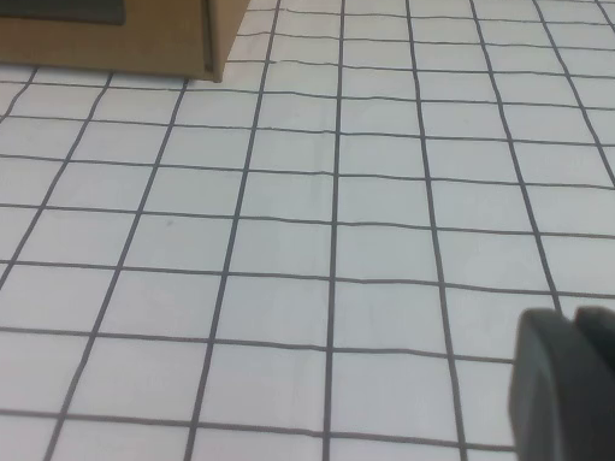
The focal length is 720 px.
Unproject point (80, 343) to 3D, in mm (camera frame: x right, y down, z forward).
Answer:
(-91, 45, 290)

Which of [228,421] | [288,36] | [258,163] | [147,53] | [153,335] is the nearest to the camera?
[228,421]

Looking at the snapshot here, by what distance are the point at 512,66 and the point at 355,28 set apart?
4.36 inches

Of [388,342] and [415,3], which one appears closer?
[388,342]

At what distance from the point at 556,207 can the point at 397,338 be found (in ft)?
0.398

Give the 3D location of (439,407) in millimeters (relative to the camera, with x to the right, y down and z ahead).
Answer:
(49, 65, 271)

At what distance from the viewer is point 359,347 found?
291 mm

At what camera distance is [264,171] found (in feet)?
1.242

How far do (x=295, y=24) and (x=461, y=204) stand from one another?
21.6cm

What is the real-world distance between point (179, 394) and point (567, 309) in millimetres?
163

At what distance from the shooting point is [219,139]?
40.1 cm

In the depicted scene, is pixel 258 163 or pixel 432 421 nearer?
pixel 432 421

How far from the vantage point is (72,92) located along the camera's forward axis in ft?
1.428

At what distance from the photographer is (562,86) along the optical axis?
0.451m

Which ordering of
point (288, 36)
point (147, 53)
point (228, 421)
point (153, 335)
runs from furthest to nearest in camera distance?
point (288, 36) > point (147, 53) > point (153, 335) > point (228, 421)

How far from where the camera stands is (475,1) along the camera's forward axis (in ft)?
1.784

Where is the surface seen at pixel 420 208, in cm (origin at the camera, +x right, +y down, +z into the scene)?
(5.5, -1.1, 35.8)

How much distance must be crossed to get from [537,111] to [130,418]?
0.292m

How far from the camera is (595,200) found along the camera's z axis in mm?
366

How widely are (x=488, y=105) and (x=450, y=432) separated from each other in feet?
0.757

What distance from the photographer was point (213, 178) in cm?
37.3

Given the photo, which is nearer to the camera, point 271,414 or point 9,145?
point 271,414

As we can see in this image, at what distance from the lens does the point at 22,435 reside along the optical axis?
258mm
